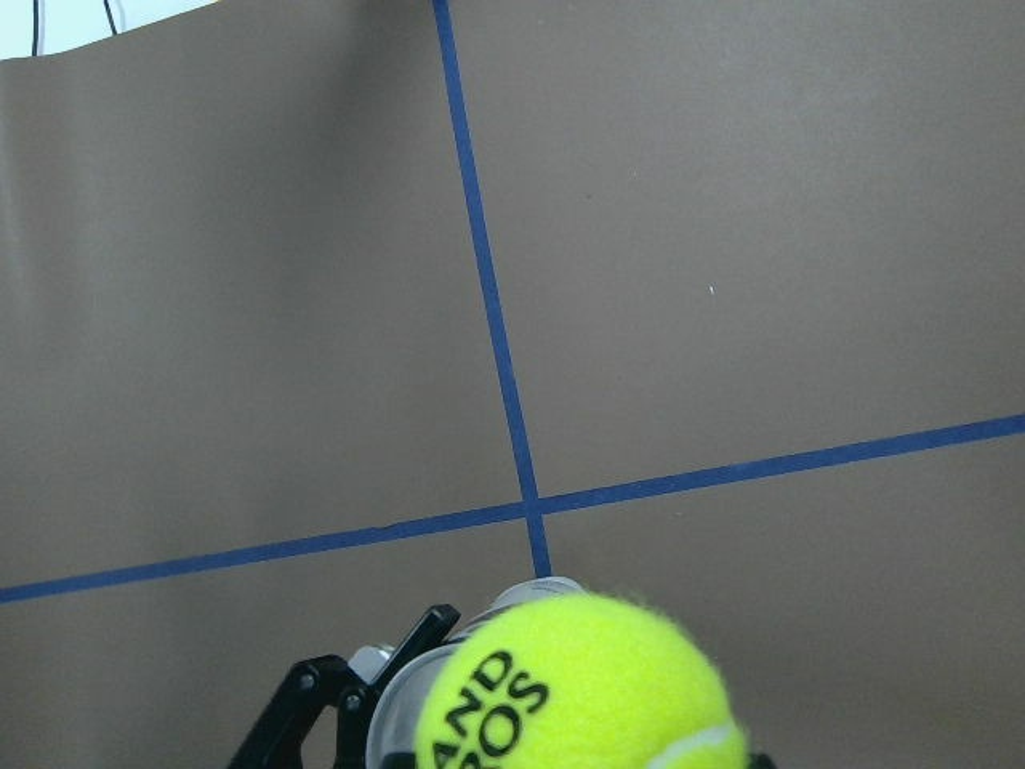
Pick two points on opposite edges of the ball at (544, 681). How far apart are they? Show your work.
Physical size ≈ 5.8 cm
Endpoints: (434, 681), (721, 681)
Size in the image = 721 − 434 = 287 px
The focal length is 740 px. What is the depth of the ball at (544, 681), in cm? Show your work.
Depth = focal length × physical size / size in the image = 740 × 5.8 / 287 = 15.0 cm
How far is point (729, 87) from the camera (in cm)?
45.5
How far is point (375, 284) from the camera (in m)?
0.485
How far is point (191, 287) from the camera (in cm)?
51.2
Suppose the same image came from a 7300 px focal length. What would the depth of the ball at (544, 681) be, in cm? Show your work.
Depth = focal length × physical size / size in the image = 7300 × 5.8 / 287 = 147.5 cm
